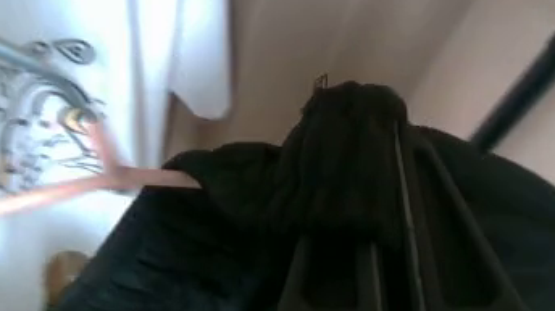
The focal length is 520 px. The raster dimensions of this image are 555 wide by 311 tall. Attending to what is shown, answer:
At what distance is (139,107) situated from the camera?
633mm

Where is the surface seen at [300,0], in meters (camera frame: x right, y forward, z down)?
(0.025, 0.562, -0.166)

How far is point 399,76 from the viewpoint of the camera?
0.602 meters

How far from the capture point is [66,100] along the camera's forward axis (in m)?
0.588

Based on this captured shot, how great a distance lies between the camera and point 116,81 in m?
0.592

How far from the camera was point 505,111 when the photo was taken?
0.320 m

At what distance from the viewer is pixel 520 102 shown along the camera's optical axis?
0.312m

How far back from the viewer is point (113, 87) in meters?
0.595

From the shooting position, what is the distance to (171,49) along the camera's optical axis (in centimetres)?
61.8

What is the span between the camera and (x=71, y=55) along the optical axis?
562 mm
